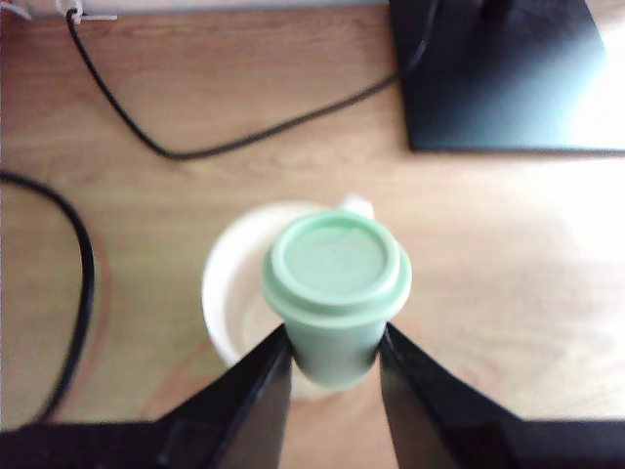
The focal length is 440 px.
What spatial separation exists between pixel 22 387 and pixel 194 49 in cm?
28.1

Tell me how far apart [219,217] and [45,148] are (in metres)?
0.142

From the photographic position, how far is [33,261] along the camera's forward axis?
283mm

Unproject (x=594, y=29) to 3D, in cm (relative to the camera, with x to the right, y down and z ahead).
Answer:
(25.0, -18.2, 39.3)

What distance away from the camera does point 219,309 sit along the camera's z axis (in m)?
0.202

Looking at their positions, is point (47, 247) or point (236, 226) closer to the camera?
point (236, 226)

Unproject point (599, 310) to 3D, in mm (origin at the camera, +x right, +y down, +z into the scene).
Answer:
(181, 48, 281)

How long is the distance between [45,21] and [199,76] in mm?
156

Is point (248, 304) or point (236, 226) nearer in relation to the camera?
point (236, 226)

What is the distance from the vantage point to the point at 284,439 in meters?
0.240

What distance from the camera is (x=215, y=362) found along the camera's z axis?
25.8cm

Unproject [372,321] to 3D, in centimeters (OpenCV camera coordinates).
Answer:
(1.2, 1.7, 8.6)

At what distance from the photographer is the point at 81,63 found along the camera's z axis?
1.199 ft

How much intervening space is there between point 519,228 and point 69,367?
0.962 feet

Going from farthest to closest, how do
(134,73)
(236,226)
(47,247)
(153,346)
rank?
(134,73), (47,247), (153,346), (236,226)

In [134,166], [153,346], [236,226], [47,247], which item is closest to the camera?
[236,226]

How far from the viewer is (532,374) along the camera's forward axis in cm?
26.1

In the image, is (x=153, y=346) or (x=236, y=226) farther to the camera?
(x=153, y=346)

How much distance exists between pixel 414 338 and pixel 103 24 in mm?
365

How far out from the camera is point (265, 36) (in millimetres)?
388

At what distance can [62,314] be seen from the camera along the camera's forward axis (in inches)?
10.55

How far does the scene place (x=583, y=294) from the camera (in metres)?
0.286

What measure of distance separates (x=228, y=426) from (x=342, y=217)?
47 mm
